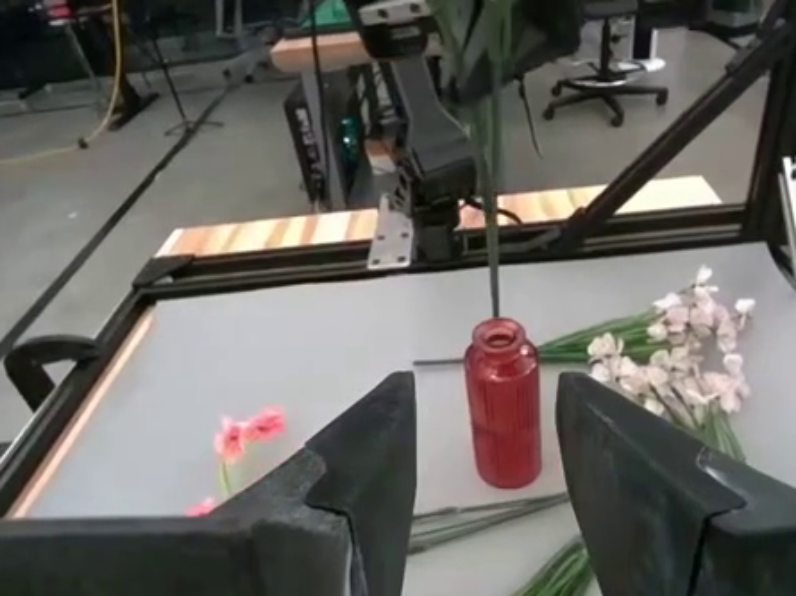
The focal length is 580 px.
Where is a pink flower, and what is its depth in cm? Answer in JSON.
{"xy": [267, 423], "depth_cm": 47.2}
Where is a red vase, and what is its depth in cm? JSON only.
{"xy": [501, 358], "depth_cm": 38.3}
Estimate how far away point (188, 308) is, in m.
0.68
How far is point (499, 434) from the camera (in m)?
0.41
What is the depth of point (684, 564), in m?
0.06
